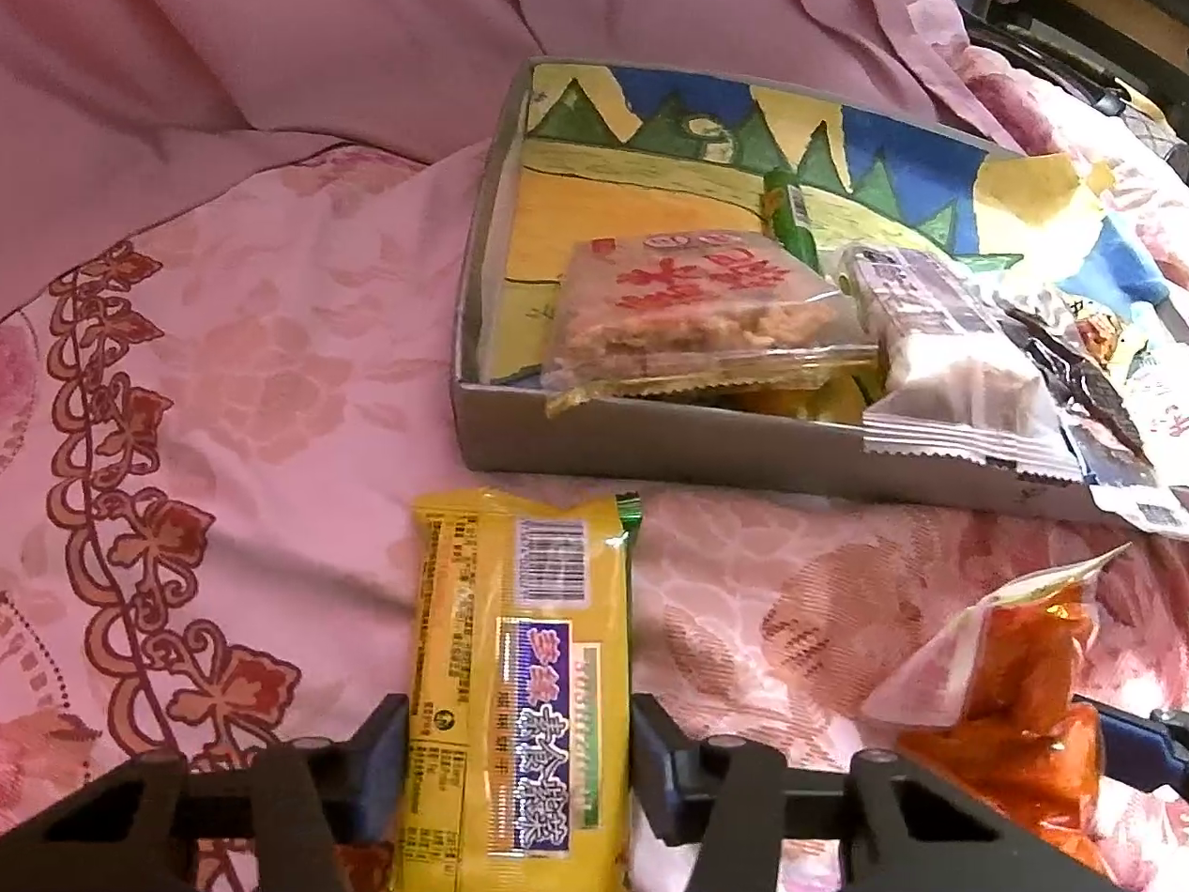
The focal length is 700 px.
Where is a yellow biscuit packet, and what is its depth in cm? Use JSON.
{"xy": [520, 695], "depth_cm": 13.7}
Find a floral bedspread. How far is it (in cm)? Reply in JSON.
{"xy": [46, 460], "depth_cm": 18.2}
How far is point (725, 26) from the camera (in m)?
0.382
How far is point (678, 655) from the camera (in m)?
0.162
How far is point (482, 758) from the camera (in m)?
0.131
